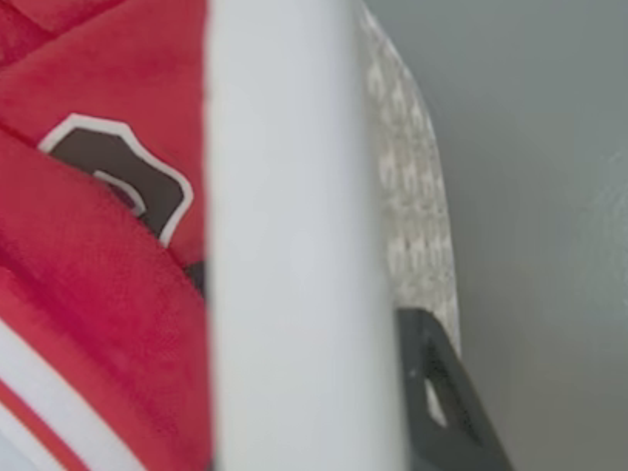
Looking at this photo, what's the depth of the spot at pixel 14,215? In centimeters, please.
15.6 centimeters
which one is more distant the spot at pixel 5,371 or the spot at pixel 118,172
the spot at pixel 118,172
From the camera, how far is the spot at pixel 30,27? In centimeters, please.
17.0 centimeters
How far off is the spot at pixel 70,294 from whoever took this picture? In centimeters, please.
15.3 centimeters
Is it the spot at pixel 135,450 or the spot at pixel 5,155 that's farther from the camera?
the spot at pixel 5,155
